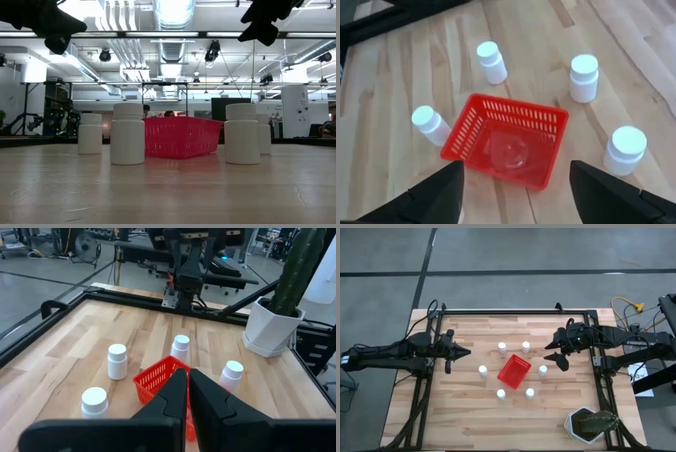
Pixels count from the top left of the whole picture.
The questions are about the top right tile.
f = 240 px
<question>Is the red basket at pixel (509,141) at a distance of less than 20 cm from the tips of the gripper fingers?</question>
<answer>no</answer>
